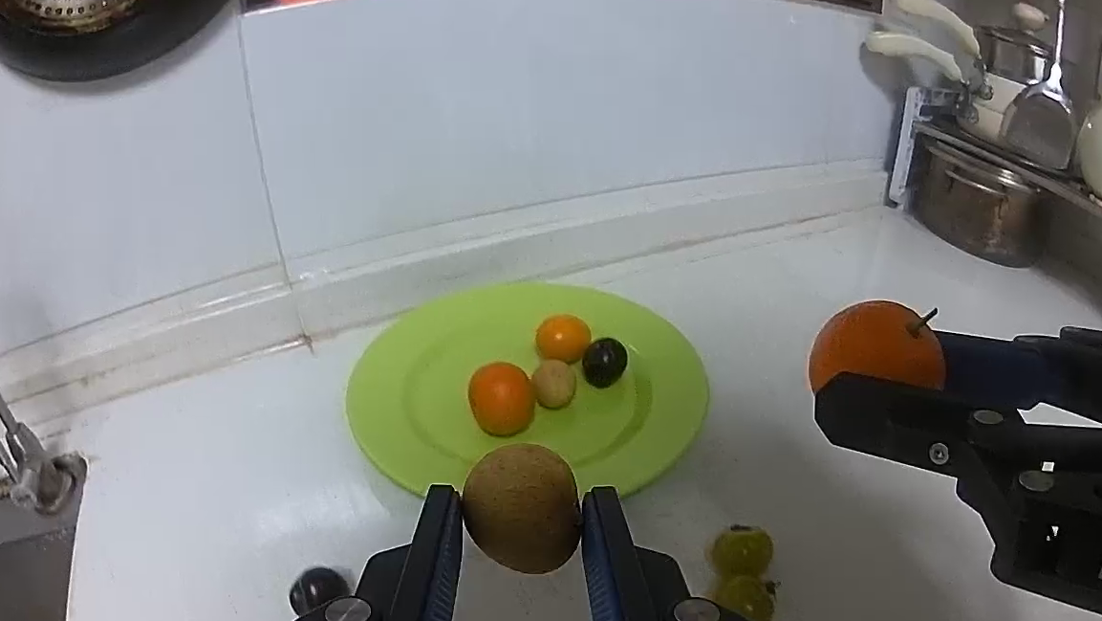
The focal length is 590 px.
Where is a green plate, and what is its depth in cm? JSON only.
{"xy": [653, 452], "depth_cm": 30.4}
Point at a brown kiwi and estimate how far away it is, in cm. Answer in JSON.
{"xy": [524, 506], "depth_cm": 11.2}
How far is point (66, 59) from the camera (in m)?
0.25
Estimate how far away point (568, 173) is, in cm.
47.2
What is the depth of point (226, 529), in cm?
28.5
